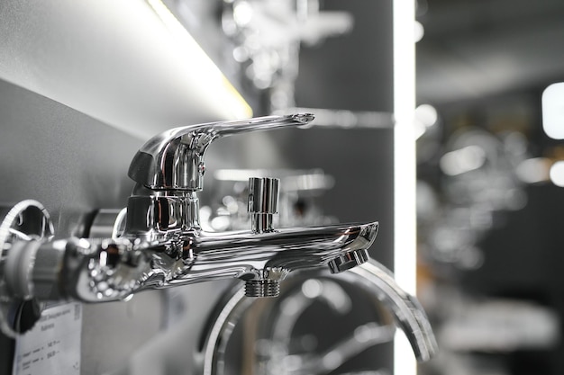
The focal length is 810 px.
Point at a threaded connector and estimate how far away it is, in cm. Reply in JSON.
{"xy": [262, 288], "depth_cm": 49.7}
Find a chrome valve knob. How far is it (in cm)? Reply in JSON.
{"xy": [263, 202], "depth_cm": 50.3}
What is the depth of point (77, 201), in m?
0.522
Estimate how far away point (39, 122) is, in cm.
46.9
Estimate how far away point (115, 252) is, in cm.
39.5
